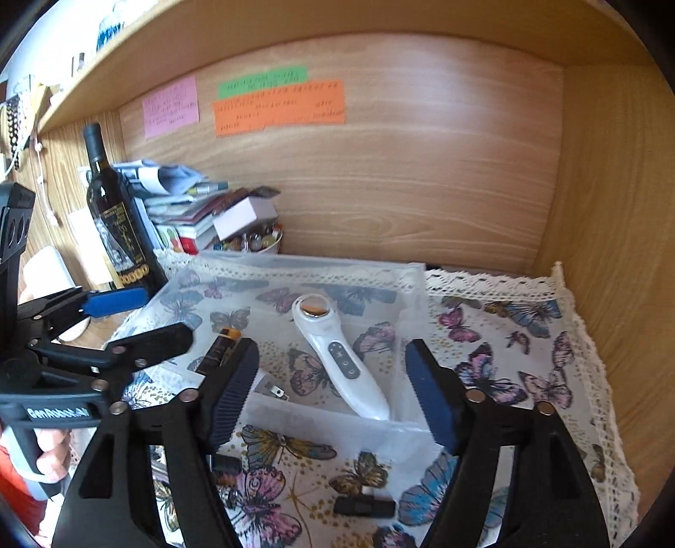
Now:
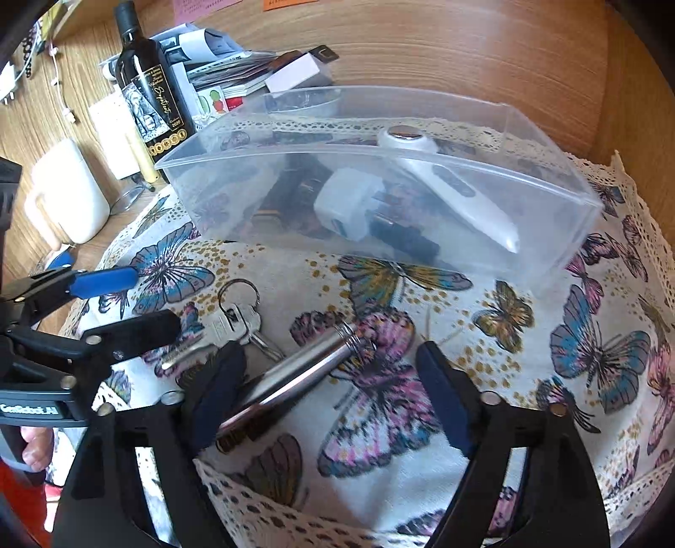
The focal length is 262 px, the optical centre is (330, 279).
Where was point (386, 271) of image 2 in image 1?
[272, 441]
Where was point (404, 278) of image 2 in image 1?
[284, 447]
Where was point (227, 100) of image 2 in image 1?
[181, 239]
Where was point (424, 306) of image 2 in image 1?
[294, 469]
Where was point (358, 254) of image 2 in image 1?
[257, 424]
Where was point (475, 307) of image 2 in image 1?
[333, 473]
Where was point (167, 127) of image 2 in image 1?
[131, 263]
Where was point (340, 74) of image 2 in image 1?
[284, 208]
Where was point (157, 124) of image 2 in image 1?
[124, 259]
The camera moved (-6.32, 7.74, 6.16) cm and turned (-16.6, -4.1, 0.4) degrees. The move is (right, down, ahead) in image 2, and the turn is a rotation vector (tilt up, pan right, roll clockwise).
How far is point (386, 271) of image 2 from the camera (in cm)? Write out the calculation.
In image 1: (272, 441)
Lens distortion: too large to triangulate
Depth by eye ~ 14.6 cm
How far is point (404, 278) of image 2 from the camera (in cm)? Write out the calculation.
In image 1: (284, 447)
Lens distortion: too large to triangulate
Depth by eye ~ 14.2 cm
